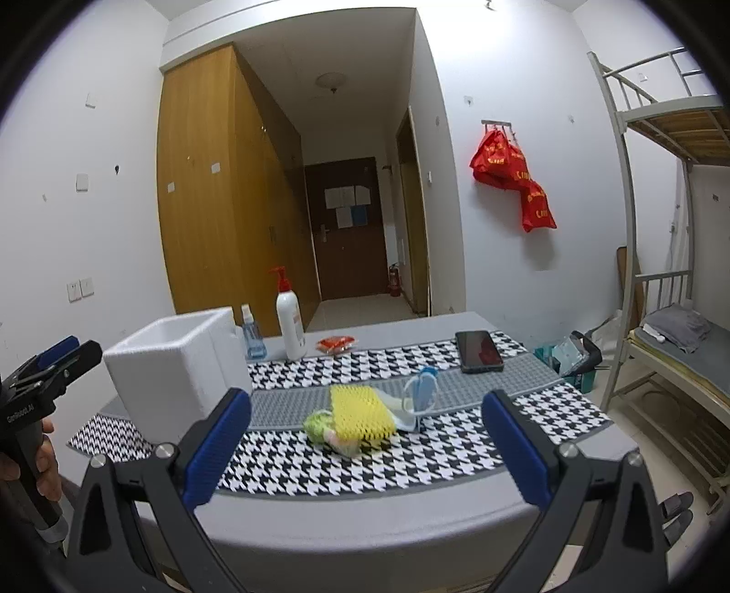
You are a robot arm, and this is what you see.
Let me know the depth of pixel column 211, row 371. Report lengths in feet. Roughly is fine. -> 1 ft
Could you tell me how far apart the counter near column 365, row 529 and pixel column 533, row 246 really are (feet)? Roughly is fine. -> 6 ft
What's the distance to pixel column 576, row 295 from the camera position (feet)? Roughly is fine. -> 5 ft
